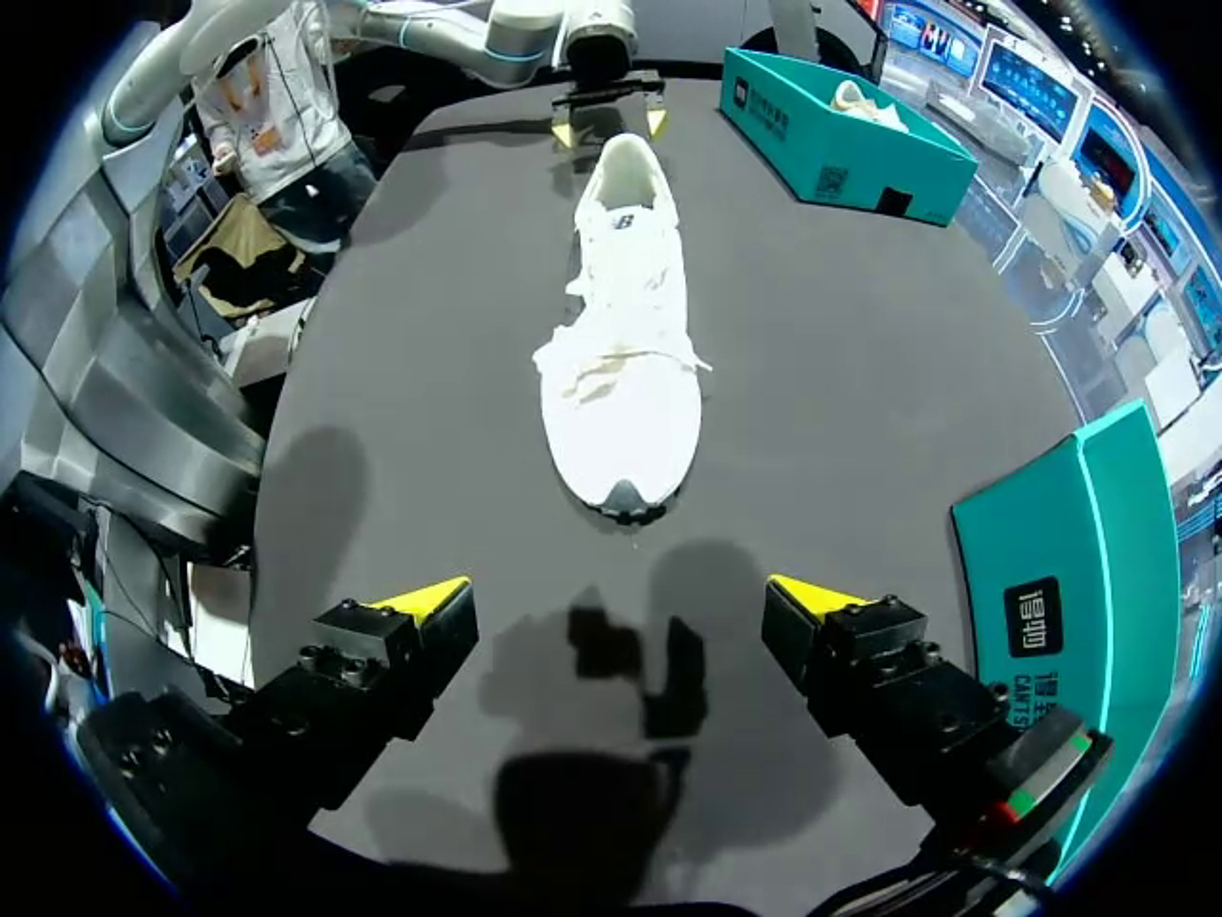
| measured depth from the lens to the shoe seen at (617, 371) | 23.6 cm |
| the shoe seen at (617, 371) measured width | 8.9 cm |
